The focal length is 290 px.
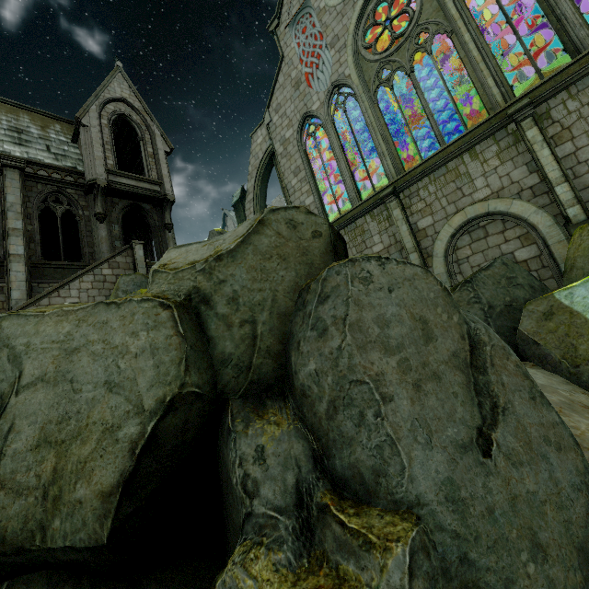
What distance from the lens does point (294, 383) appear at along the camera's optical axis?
2592 millimetres

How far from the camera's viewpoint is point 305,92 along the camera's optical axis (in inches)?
669

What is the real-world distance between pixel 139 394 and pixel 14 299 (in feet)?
48.1

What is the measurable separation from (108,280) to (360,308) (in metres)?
14.1

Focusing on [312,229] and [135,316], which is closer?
[135,316]

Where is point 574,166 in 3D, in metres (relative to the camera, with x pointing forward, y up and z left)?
(9.09, 3.96, -8.65)

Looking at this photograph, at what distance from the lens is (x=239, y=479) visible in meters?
2.20

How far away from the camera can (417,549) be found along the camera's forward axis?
1.71 m

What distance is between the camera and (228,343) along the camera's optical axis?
2.78 m

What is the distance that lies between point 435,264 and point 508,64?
25.1 metres

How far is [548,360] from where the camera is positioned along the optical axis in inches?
241

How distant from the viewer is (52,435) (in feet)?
7.44

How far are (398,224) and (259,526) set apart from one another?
41.2 feet

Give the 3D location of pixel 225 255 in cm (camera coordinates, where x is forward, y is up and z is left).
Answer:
(290, 38, 68)

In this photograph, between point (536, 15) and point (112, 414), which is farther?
point (536, 15)

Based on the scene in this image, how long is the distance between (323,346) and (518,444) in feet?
5.32

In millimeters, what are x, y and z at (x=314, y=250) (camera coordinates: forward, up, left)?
(3064, 455, -206)

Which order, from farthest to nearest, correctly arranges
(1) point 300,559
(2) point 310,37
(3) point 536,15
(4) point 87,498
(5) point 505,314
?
(3) point 536,15 → (2) point 310,37 → (5) point 505,314 → (4) point 87,498 → (1) point 300,559

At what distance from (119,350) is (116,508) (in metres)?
1.14

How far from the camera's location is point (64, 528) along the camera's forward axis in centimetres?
211

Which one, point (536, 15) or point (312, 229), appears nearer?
point (312, 229)

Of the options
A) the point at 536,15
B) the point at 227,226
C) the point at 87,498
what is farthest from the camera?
the point at 227,226

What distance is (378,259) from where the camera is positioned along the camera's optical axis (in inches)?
104
